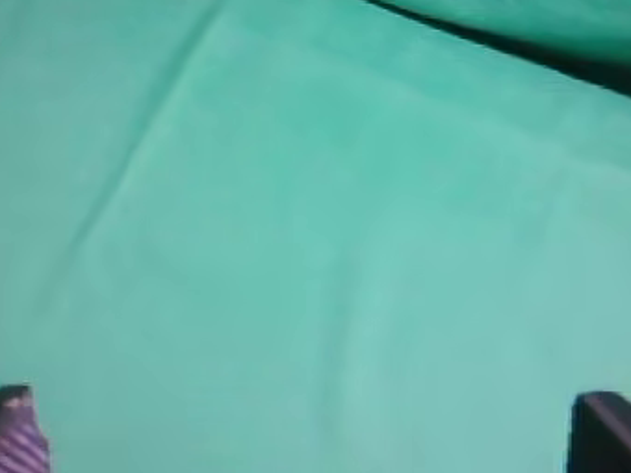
[INFO] pixel (x=570, y=219) depth value: 516 mm
[INFO] pixel (x=321, y=279) z distance from camera: 495 mm
[INFO] closer one (pixel (x=203, y=21), pixel (x=307, y=423)): pixel (x=307, y=423)
[INFO] distance from camera to pixel (x=171, y=316): 479 mm
[INFO] pixel (x=327, y=234) camera range: 505 mm
[INFO] pixel (x=136, y=141) camera range: 518 mm
[INFO] range pixel (x=203, y=21) to pixel (x=307, y=423): 250 mm
